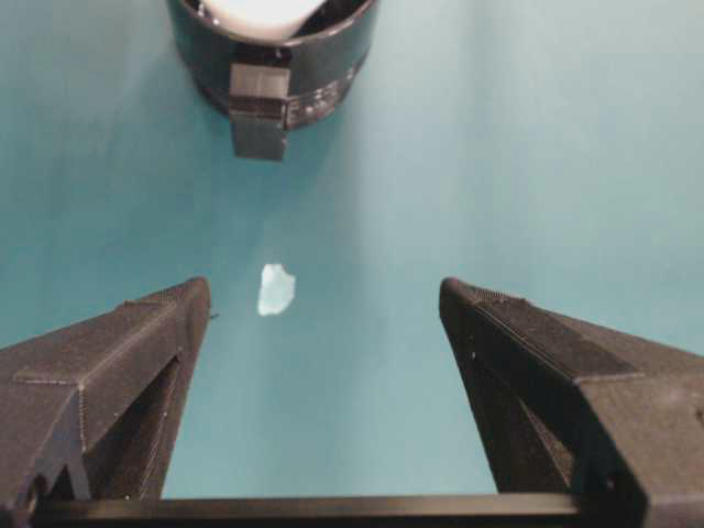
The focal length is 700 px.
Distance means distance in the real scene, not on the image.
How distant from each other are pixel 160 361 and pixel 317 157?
0.516 feet

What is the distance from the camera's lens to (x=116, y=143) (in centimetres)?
25.8

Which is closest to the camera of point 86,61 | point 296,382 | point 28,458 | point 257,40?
point 28,458

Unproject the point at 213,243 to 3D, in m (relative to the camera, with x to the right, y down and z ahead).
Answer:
(-0.045, -0.006, 0.251)

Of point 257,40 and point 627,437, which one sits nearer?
point 627,437

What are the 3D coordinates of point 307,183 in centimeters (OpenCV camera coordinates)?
(-1.2, -2.9, 26.1)

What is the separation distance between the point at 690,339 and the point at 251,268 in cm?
16.3

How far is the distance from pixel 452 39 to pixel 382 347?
0.423 feet

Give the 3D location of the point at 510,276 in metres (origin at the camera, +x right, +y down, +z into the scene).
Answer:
(0.063, 0.006, 0.258)

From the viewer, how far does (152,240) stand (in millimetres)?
250

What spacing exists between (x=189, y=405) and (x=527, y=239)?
0.136 m

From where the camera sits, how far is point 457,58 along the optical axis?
28.0 cm

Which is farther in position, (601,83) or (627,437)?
(601,83)

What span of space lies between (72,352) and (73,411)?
0.015m

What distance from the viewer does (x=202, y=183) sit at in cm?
25.7

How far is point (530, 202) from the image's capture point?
266 mm

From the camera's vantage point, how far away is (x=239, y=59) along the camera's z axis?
205 millimetres

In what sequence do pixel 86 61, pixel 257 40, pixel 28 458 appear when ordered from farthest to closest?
pixel 86 61 → pixel 257 40 → pixel 28 458

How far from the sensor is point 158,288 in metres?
0.246

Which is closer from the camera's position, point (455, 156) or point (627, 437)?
point (627, 437)

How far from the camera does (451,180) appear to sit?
266mm

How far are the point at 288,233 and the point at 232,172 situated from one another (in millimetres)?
32

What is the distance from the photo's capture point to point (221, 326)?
24.4 centimetres
